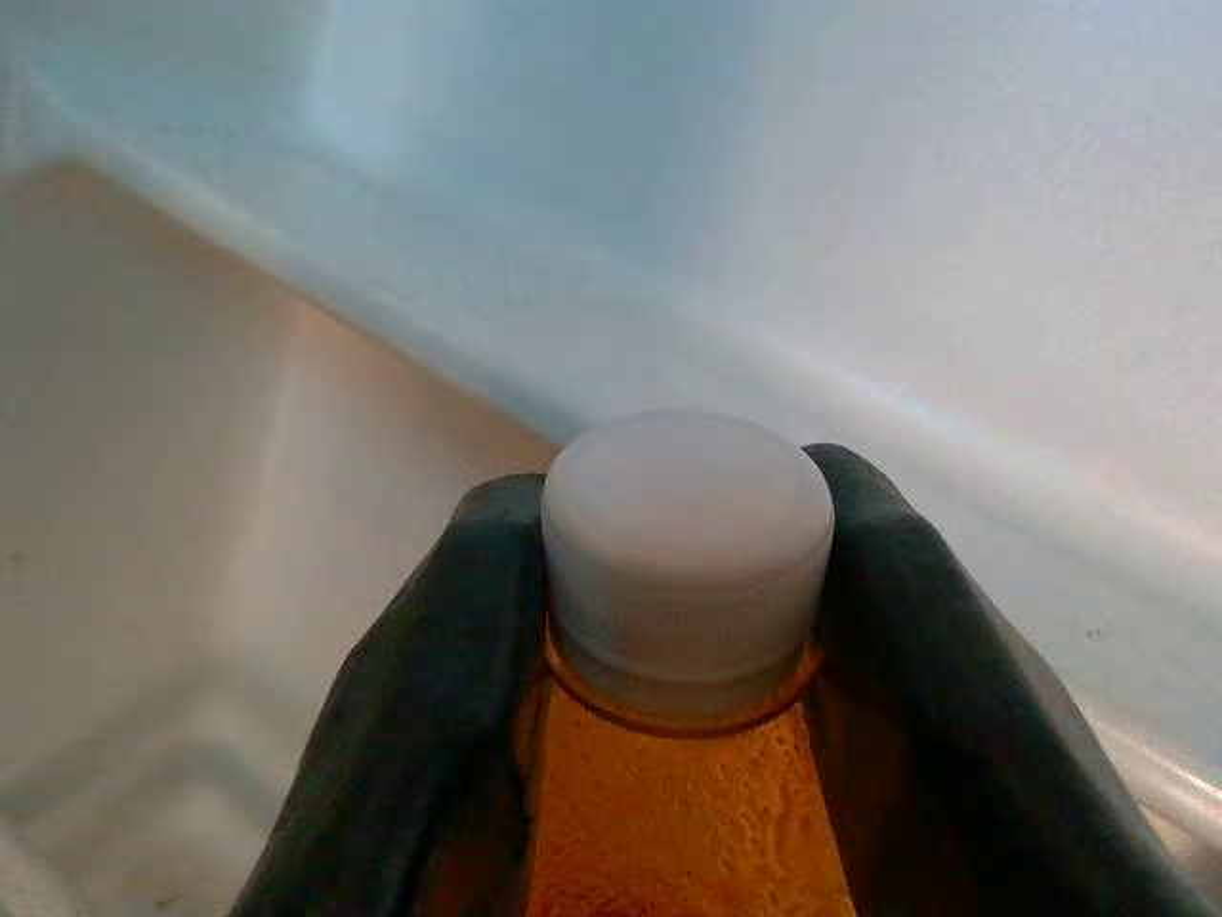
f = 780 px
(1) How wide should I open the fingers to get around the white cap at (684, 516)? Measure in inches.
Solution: 1.0 inches.
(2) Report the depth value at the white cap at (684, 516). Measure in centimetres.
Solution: 7.2 centimetres.
